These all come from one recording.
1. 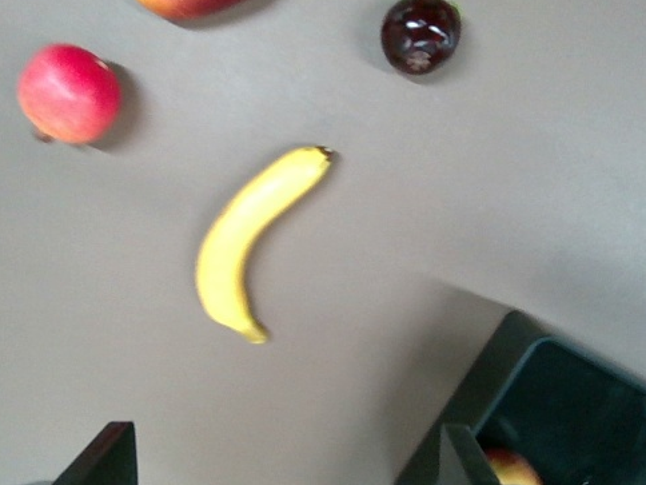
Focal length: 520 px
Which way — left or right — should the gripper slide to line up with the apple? Left.
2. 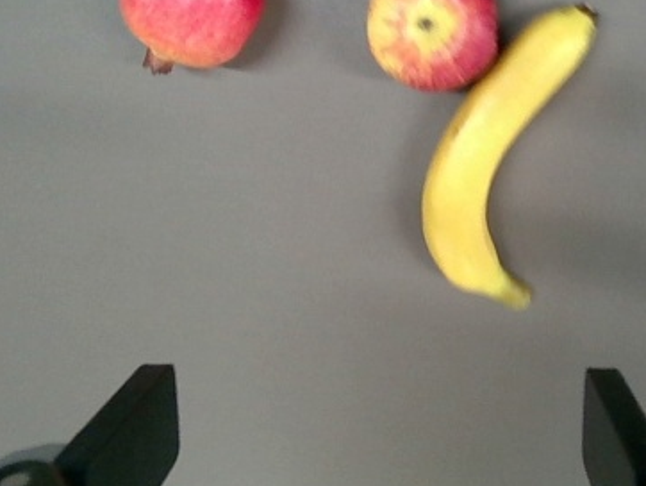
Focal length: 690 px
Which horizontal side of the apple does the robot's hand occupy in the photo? Left.
